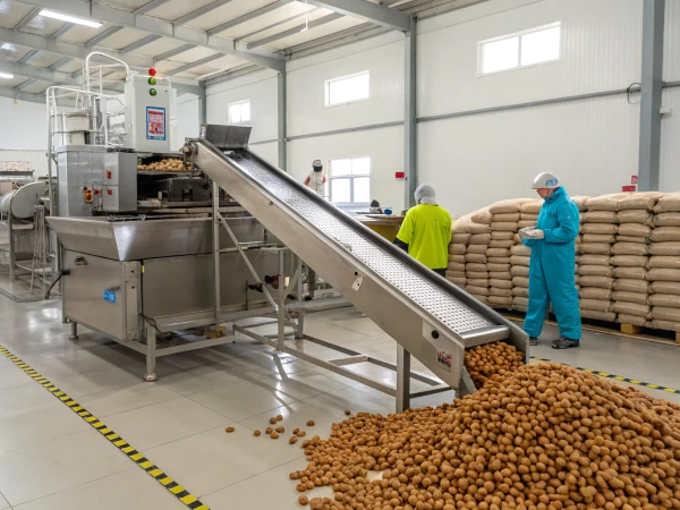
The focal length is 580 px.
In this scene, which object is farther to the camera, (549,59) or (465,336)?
(549,59)

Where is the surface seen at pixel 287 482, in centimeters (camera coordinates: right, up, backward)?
(-26, -112, -287)

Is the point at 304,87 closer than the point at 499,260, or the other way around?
the point at 499,260

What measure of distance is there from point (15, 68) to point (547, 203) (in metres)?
16.0

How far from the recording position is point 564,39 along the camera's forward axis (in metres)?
9.08

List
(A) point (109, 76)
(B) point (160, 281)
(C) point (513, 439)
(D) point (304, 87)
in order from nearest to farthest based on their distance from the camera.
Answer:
(C) point (513, 439)
(B) point (160, 281)
(D) point (304, 87)
(A) point (109, 76)

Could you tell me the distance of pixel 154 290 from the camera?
4657 millimetres

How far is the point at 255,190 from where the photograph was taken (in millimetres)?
4151

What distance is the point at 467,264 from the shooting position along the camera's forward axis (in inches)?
282

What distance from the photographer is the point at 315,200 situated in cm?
456

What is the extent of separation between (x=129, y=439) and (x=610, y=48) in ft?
27.5

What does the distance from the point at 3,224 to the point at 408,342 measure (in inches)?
385

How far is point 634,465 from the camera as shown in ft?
8.12

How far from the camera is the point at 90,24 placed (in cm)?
1220

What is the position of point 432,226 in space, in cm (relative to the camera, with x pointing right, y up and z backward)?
(99, 31, -621)

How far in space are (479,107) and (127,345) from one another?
788 cm

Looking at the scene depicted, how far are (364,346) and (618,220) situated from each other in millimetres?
2856

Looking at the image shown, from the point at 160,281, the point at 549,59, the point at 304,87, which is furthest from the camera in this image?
the point at 304,87

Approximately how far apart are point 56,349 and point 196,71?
13.1 meters

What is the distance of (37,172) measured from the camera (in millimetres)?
16468

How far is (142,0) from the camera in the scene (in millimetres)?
10829

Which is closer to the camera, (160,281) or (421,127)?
(160,281)

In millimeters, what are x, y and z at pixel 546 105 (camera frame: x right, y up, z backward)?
(3346, 2410, -9421)
